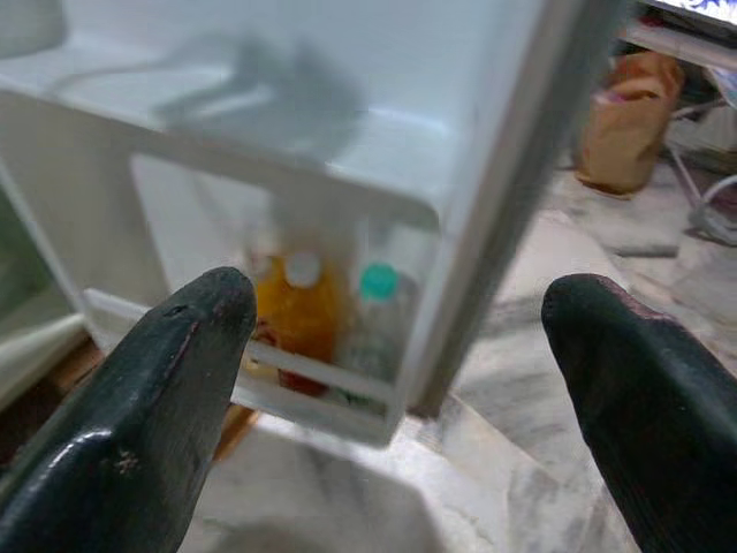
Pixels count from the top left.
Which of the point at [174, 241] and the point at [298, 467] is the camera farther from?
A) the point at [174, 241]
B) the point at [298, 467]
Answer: B
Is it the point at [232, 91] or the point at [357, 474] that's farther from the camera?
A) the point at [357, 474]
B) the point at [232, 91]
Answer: A
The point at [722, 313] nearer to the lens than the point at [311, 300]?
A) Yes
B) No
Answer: B
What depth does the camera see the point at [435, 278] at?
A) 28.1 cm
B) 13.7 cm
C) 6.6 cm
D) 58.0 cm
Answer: A
